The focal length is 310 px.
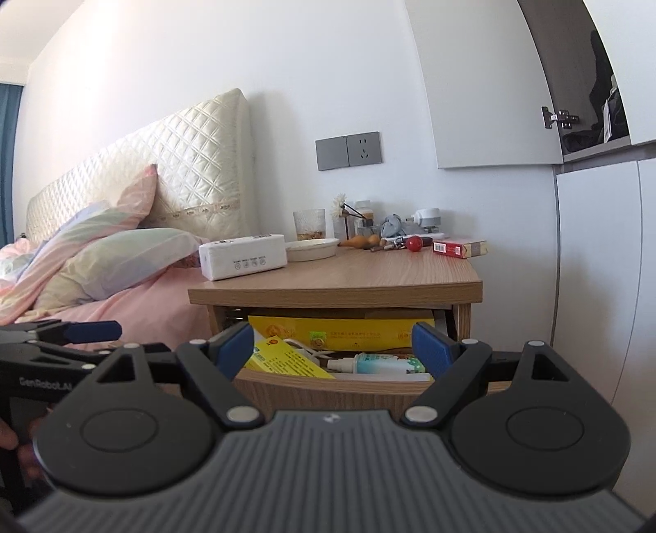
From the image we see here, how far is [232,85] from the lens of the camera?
83.6cm

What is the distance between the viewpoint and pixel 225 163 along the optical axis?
2.463 feet

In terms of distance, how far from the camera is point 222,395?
62 millimetres

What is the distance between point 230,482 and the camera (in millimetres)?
36

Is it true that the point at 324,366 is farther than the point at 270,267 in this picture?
No

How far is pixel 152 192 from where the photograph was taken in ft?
2.564

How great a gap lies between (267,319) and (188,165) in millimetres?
561

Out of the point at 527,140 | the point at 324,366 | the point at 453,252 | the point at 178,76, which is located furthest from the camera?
the point at 178,76

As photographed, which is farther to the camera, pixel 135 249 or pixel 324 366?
pixel 135 249

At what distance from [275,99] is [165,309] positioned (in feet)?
2.159

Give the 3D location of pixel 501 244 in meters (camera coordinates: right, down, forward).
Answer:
(0.438, -0.023, 0.709)

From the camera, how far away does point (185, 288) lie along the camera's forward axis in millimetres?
563

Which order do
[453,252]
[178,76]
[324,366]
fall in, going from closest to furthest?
[324,366] → [453,252] → [178,76]

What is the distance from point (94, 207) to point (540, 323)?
140.3 cm

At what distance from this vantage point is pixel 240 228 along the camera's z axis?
2.542ft

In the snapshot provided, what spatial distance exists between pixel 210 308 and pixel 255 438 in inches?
17.31

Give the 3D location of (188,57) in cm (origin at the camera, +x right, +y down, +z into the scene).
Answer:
(-53.7, -72.8, 86.2)

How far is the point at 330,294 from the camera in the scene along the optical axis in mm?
354

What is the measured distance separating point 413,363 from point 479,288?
12.8cm

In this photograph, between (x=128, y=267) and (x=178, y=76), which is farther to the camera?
(x=178, y=76)

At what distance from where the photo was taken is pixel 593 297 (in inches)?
18.73

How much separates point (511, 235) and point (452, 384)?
0.771m

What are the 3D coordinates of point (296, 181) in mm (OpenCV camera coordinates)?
(-102, -201, 832)
